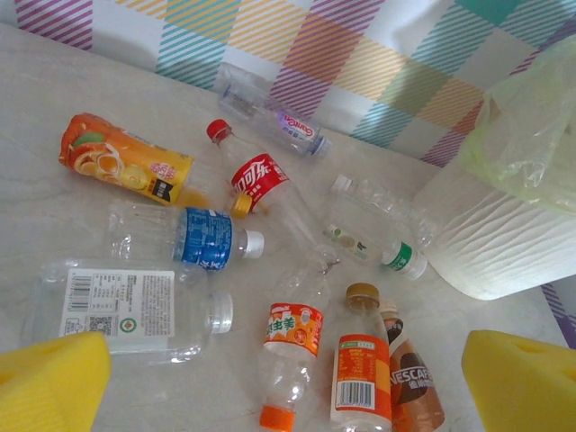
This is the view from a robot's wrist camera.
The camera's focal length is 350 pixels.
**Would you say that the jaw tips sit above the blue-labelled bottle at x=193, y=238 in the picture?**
No.

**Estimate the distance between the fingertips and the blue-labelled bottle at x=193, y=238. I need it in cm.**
26.2 cm.

